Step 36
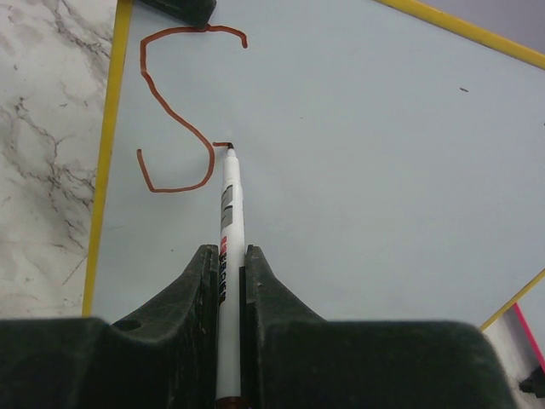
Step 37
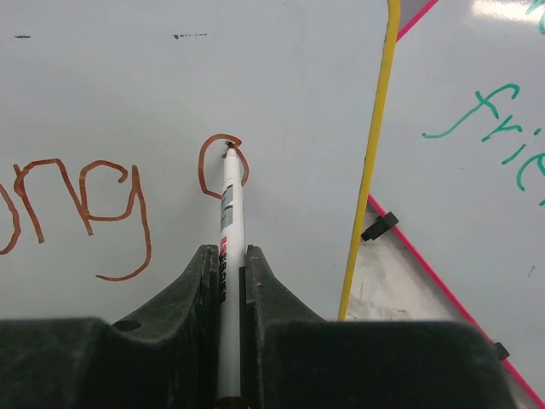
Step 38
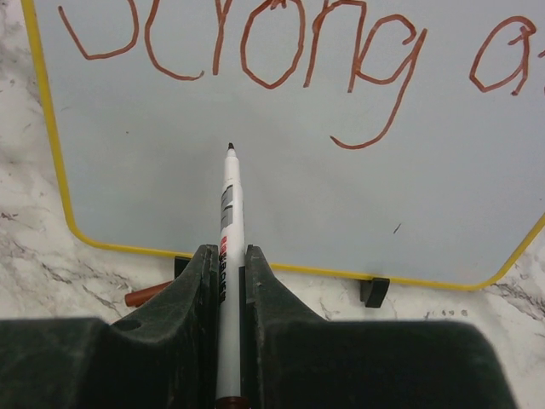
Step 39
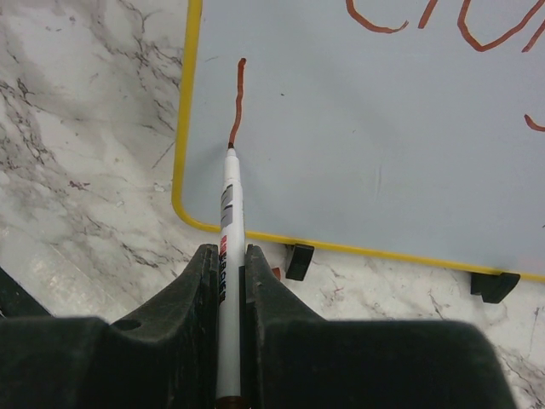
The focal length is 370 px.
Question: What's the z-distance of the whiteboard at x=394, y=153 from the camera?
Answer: Around 0.215 metres.

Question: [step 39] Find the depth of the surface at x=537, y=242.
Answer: Around 0.266 metres.

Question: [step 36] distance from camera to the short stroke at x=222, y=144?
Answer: Around 0.199 metres.

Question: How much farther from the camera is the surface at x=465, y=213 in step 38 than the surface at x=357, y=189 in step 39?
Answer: 0.040 metres.

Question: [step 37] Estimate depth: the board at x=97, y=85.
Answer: Around 0.161 metres.

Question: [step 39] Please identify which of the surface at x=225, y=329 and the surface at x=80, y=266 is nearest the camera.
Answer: The surface at x=225, y=329.

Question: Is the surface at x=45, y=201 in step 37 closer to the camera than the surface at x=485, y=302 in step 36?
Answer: Yes.

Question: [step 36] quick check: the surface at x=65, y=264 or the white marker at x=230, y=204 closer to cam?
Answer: The white marker at x=230, y=204.

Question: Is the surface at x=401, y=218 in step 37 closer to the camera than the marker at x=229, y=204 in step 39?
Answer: No.

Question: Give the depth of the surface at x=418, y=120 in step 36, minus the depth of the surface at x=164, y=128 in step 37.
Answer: 0.029 metres.

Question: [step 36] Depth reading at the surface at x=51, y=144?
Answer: Around 0.324 metres.

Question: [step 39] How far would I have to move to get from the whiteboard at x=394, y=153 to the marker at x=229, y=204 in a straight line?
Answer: Around 0.109 metres.

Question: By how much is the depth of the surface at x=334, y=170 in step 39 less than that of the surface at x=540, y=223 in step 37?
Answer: 0.098 metres.

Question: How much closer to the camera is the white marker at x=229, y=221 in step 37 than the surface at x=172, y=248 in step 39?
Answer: 0.119 metres.

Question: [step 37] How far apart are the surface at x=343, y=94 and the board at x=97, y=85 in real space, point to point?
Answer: Around 0.121 metres.

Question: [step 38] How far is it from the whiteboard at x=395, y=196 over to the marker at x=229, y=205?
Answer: Around 0.147 metres.

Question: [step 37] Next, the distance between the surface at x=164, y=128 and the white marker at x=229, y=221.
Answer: Around 0.065 metres.

